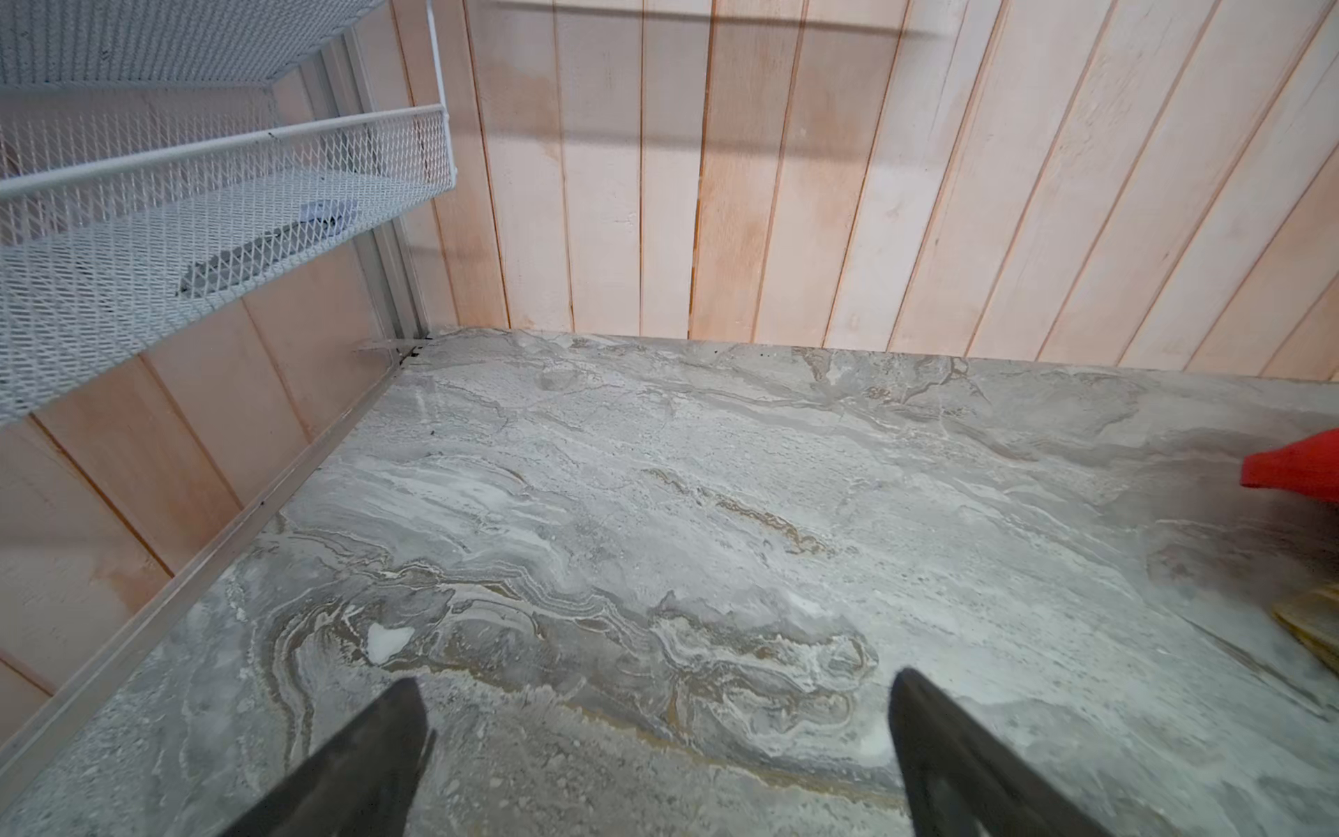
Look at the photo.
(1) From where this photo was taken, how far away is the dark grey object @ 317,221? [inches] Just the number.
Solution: 9.5
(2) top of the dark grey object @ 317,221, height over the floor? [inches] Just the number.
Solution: 5.7
